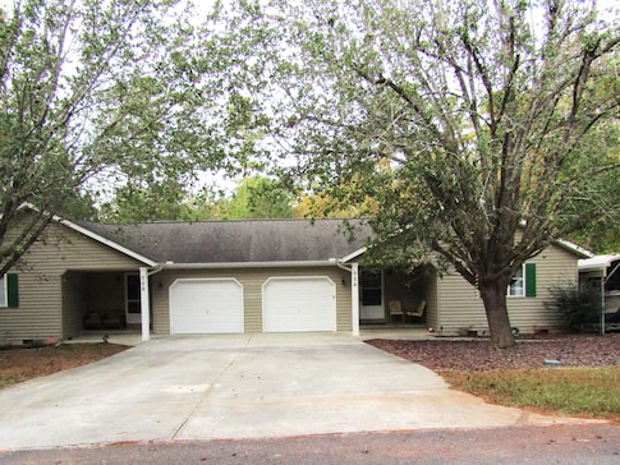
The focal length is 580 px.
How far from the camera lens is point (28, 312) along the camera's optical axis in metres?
16.9

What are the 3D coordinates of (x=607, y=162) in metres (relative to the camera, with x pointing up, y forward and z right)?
(1.33, 11.22, 5.69)

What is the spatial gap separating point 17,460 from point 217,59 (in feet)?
28.1

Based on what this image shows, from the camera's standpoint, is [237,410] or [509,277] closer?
[237,410]

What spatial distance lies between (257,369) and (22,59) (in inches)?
299

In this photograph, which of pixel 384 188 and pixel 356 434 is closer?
pixel 356 434

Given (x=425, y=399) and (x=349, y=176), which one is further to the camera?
(x=349, y=176)

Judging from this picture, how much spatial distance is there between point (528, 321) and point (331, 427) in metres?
13.1

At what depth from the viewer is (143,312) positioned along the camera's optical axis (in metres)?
16.7

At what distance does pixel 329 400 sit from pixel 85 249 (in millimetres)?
11496

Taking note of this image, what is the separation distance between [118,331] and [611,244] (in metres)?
18.3

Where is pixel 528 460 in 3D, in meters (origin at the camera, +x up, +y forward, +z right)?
(-2.04, 5.21, 1.95)

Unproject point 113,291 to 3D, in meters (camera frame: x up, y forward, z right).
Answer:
(-2.03, 19.51, -6.72)

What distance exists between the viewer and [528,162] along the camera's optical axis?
40.5ft

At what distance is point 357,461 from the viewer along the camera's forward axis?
5281 mm

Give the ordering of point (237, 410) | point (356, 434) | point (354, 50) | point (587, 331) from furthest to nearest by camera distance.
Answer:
point (587, 331)
point (354, 50)
point (237, 410)
point (356, 434)

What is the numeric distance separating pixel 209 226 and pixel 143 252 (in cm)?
314

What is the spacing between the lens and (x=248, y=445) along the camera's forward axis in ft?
19.2

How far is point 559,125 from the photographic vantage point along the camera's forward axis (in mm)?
11227

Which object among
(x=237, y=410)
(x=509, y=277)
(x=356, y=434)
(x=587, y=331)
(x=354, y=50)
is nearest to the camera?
(x=356, y=434)

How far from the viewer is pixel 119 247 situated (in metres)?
16.7

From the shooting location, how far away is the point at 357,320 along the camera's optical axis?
55.9 ft

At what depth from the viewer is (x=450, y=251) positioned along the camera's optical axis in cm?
1282
